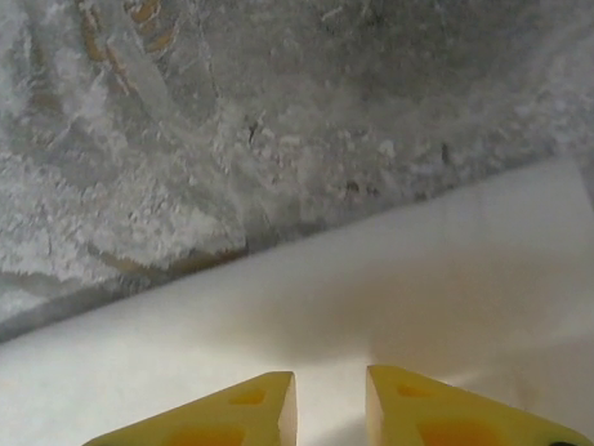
Query: Distance from the end of the fingers to the t-shirt at <427, 279>, please.
Result: 2.8 cm.
